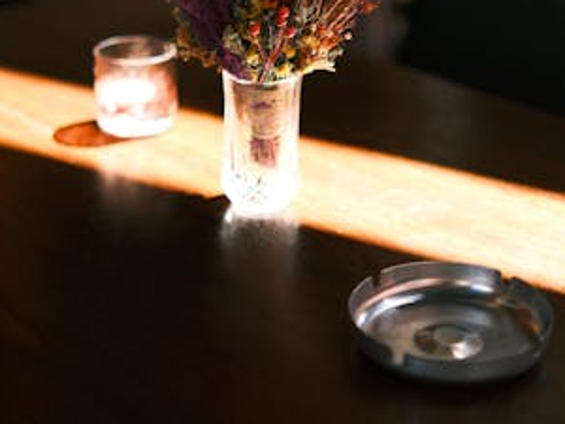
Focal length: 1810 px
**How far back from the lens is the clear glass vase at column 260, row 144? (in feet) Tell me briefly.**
4.1 ft, roughly.

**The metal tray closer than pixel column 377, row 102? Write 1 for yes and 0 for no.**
1

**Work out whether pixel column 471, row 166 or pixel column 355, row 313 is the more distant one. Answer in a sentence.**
Pixel column 471, row 166 is more distant.

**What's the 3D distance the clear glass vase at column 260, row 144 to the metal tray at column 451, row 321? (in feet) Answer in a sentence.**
My estimate is 0.6 ft.

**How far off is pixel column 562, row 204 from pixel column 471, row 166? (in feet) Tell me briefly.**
Close to 0.3 ft.

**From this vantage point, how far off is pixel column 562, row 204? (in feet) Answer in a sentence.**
Its depth is about 4.2 ft.

